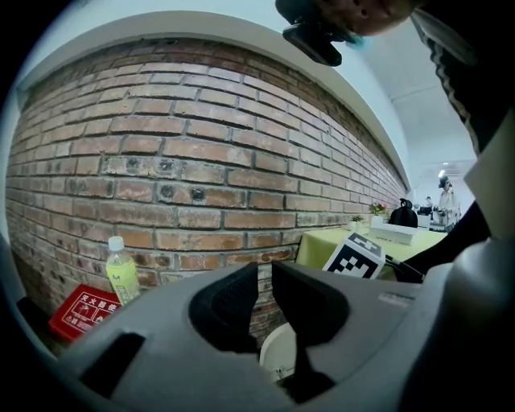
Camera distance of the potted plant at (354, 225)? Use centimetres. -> 42 cm.
